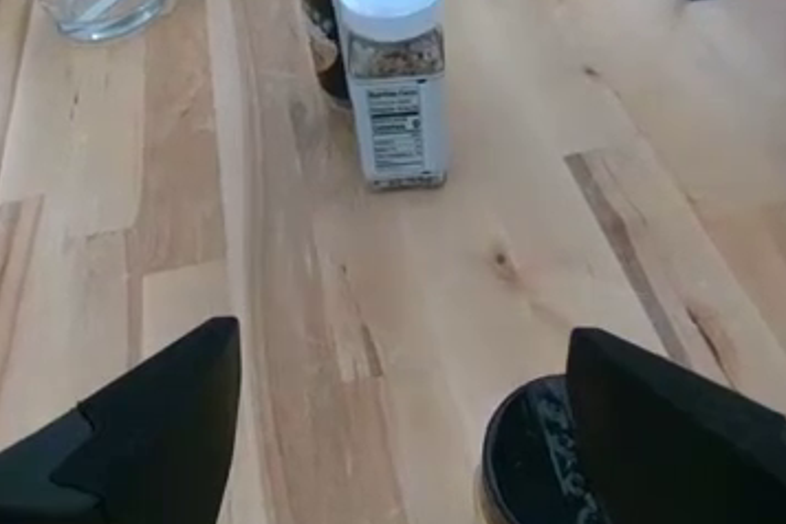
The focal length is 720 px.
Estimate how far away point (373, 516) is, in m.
0.27
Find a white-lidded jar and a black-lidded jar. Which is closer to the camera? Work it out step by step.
White-lidded jar: at (393, 69), depth ≈ 30.7 cm
Black-lidded jar: at (549, 489), depth ≈ 16.1 cm
Compare the depths: 16.1 < 30.7
Closer: black-lidded jar
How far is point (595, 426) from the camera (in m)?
0.10
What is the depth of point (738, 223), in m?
0.33
